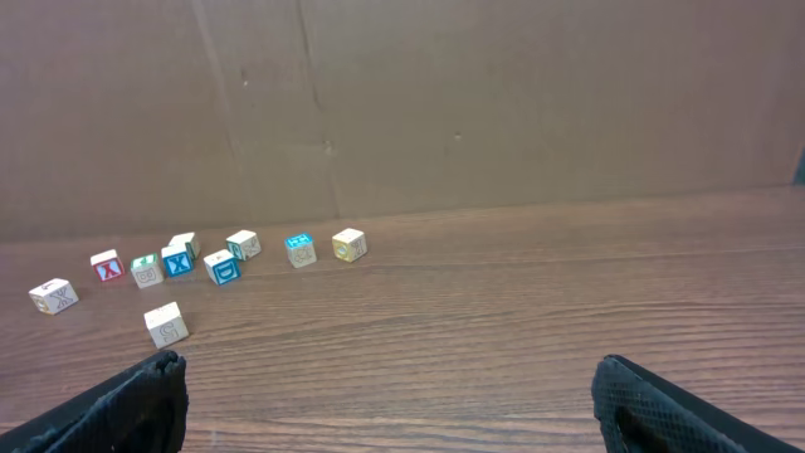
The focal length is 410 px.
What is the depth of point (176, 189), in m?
0.673
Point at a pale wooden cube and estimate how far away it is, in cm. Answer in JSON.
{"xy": [166, 326], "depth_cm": 40.1}
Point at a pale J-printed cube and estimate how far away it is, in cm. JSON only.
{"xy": [54, 296], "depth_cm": 48.4}
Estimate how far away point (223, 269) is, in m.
0.503
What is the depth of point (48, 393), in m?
0.367
